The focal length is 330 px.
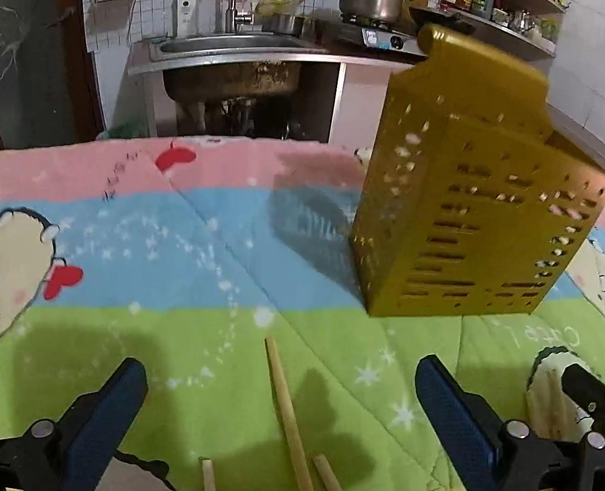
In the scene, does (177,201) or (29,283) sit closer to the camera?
(29,283)

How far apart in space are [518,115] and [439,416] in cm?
21.0

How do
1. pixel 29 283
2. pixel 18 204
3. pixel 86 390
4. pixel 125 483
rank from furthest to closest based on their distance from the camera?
pixel 18 204 > pixel 29 283 > pixel 86 390 > pixel 125 483

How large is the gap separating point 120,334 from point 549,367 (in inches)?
11.14

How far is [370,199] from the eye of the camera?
20.4 centimetres

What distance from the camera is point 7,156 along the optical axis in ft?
0.94

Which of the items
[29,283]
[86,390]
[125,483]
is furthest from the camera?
[29,283]

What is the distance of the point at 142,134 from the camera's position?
3.702 ft

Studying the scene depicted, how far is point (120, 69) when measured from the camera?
1.06 meters

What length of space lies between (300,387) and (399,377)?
5.5 cm

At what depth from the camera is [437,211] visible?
14.7 centimetres

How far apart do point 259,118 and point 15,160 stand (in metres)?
1.10

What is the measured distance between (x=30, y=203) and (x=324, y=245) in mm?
270

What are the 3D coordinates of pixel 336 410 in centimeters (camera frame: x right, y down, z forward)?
(1.8, 8.2, 14.9)

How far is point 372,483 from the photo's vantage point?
122mm

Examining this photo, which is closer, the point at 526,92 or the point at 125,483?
the point at 125,483

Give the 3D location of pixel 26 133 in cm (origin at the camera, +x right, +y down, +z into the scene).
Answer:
(-119.6, -53.2, 101.0)

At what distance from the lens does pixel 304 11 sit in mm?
1185

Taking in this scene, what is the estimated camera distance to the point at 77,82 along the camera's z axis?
1.00m

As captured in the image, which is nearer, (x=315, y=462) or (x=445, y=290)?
(x=315, y=462)

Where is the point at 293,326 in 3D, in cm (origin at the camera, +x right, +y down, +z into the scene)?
(-0.5, 4.6, 18.1)

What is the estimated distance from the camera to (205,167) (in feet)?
0.92

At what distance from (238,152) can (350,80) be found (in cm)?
83.4
